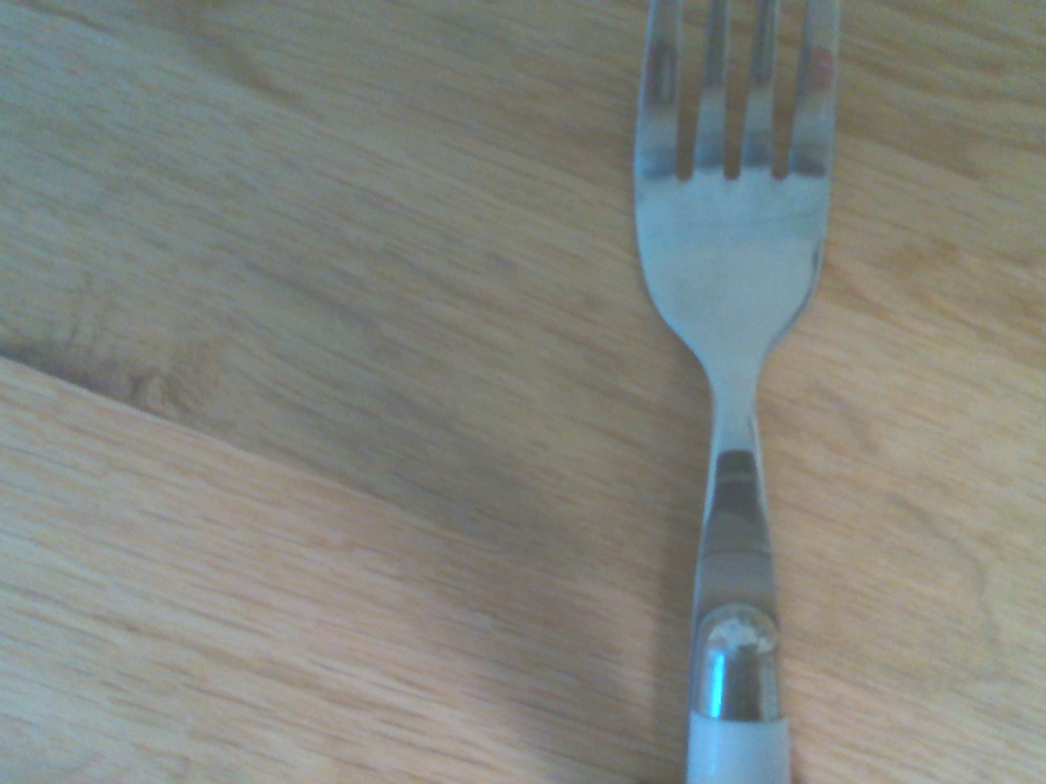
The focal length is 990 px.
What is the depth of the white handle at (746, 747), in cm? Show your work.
Real span ≈ 1.4 cm
Edges: (688, 747), (790, 747)
Span in the image = 790 - 688 = 102 px
Depth = focal length * real span / span in the image = 990 * 1.4 / 102 = 13.6 cm
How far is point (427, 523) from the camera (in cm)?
14.7
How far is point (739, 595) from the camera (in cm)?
13.8
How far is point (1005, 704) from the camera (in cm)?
14.4
